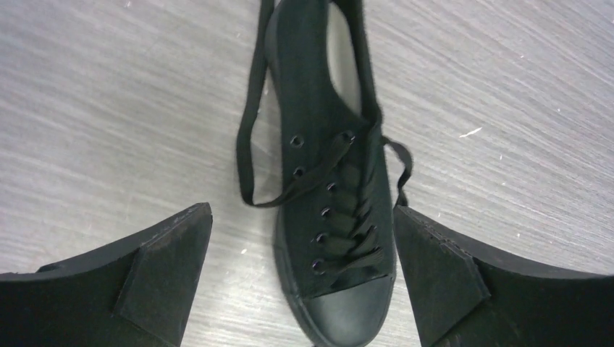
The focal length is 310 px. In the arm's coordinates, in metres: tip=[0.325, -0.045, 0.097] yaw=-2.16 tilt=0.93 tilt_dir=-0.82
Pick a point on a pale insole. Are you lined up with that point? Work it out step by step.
Pale insole: pixel (339, 48)
Going straight down, the gripper lands at: (277, 204)
Gap right in the image ≈ 0.034 m
Gap up in the image ≈ 0.097 m
Image right, in the arm's axes = (cos(yaw), sin(yaw)) = (cos(-2.16), sin(-2.16)) = (-0.556, -0.831)
Image up, in the arm's axes = (-sin(yaw), cos(yaw)) = (0.831, -0.556)
Move = gap right × image right + gap up × image up = 0.034 × (-0.556, -0.831) + 0.097 × (0.831, -0.556) = (0.062, -0.082) m
Target = tip + move = (0.325, -0.045) + (0.062, -0.082) = (0.387, -0.127) m
Distance to move = √(0.062² + (-0.082)²) = 0.103 m
Lined up (within 0.02 m)? 0.103 ≥ 0.02, so no
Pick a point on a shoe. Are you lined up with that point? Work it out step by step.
Shoe: pixel (335, 256)
Going straight down, the gripper lands at: (277, 204)
Gap right in the image ≈ 0.033 m
Gap up in the image ≈ -0.032 m
Image right, in the arm's axes = (cos(yaw), sin(yaw)) = (cos(-2.16), sin(-2.16)) = (-0.556, -0.831)
Image up, in the arm's axes = (-sin(yaw), cos(yaw)) = (0.831, -0.556)
Move = gap right × image right + gap up × image up = 0.033 × (-0.556, -0.831) + (-0.032) × (0.831, -0.556) = (-0.045, -0.010) m
Target = tip + move = (0.325, -0.045) + (-0.045, -0.010) = (0.280, -0.055) m
Distance to move = √((-0.045)² + (-0.010)²) = 0.046 m
Lined up (within 0.02 m)? 0.046 ≥ 0.02, so no
